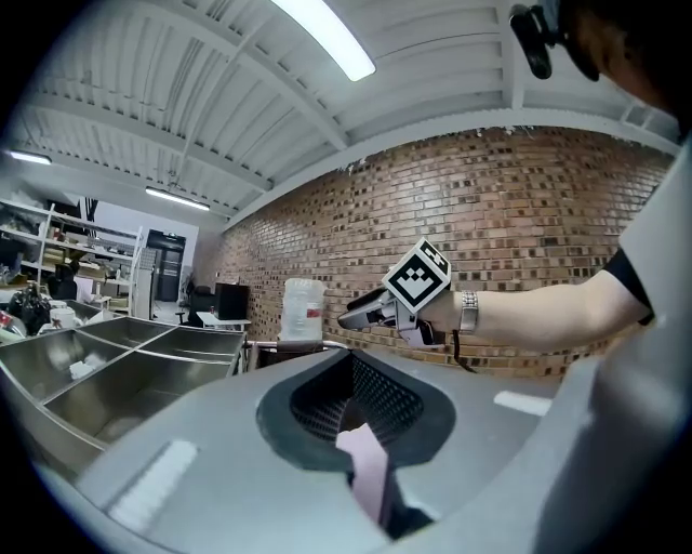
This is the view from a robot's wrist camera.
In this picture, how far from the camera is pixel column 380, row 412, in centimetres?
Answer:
Approximately 7 centimeters.
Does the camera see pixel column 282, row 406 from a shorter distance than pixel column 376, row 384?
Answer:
Yes.
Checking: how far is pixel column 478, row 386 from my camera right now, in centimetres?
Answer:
Approximately 5 centimeters.
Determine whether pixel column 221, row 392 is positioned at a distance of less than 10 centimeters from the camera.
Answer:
Yes.
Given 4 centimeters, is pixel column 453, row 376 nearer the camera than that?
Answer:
No.
